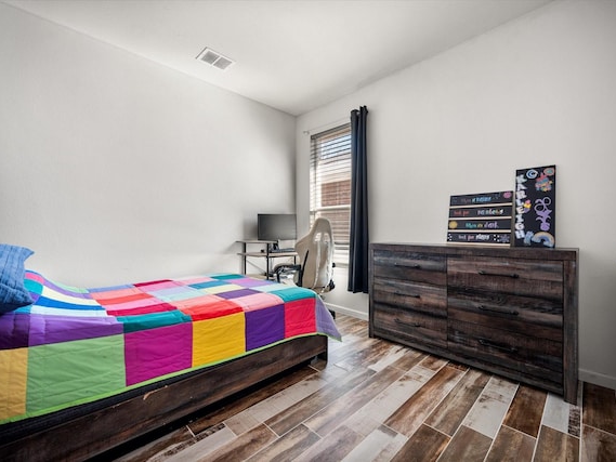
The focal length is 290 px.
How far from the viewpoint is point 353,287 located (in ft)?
10.9

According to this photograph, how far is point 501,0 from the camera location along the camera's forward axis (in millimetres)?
2106

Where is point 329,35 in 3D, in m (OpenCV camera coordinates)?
(0.19, -1.72, 2.55)

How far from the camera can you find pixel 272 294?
6.98 ft

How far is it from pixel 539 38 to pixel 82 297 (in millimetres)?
3880

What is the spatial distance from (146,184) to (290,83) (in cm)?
195

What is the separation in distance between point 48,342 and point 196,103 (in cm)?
286

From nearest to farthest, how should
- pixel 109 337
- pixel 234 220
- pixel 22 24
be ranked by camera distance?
pixel 109 337
pixel 22 24
pixel 234 220

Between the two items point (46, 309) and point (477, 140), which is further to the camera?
point (477, 140)

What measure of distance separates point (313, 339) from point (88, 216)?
2.26m

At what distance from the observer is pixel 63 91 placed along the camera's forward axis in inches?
101

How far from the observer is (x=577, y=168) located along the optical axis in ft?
6.59

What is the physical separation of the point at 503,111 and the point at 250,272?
10.4 ft

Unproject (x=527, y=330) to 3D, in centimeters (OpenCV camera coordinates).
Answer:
(145, 66, 186)

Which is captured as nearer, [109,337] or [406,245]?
[109,337]

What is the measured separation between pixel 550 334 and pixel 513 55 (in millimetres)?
2156

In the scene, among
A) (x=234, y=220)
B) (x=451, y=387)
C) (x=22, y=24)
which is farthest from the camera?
(x=234, y=220)

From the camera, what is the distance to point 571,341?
1.69 metres

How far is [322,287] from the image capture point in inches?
118

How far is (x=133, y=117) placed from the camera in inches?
115

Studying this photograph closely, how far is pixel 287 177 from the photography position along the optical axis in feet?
14.0

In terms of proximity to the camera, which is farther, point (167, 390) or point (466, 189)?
point (466, 189)

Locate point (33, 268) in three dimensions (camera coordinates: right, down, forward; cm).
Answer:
(-222, 31, 244)
